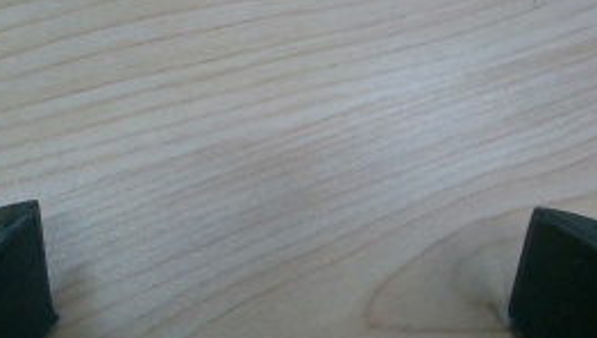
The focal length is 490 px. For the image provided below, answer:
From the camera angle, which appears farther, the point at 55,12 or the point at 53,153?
the point at 55,12

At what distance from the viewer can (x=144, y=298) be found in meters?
0.093

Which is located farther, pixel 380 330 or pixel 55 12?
pixel 55 12

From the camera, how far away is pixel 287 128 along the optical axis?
4.58 inches

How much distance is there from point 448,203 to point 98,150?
7.8 cm

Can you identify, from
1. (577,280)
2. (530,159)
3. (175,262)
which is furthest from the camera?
(530,159)

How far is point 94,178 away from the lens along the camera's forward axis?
0.104 m

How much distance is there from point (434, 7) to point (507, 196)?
57 mm

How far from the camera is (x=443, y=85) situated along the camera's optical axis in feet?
0.421

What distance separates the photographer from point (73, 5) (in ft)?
0.420

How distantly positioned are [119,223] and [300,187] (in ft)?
0.131

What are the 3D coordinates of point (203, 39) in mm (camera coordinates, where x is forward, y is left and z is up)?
(127, 25, 33)

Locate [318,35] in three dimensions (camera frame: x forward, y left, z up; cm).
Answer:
(13.2, -0.5, 3.4)

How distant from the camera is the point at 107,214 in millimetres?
100

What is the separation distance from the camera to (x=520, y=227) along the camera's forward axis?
111 mm

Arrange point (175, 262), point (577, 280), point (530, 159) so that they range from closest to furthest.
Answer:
point (577, 280) < point (175, 262) < point (530, 159)

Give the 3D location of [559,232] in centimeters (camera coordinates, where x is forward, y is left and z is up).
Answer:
(7.9, -3.9, -1.0)

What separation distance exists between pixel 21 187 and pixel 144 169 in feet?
0.088

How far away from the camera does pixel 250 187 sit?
108 millimetres

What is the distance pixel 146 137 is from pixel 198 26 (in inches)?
1.42

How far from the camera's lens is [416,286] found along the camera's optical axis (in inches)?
3.97

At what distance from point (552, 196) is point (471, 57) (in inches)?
1.60

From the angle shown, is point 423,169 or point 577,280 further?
point 423,169
